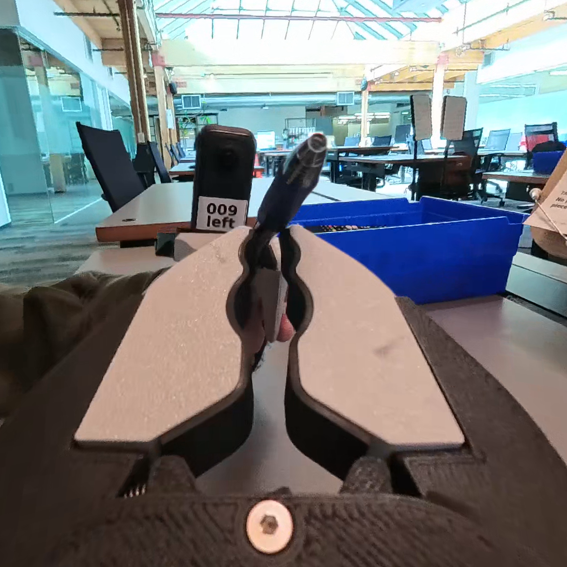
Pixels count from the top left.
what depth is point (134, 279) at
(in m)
0.310 m

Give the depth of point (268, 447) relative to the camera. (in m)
0.268 m

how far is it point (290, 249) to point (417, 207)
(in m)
0.598 m

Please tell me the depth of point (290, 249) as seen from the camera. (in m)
0.120 m

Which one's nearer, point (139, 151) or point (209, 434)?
point (209, 434)

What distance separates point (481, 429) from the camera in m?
0.069 m

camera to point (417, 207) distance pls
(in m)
0.661 m

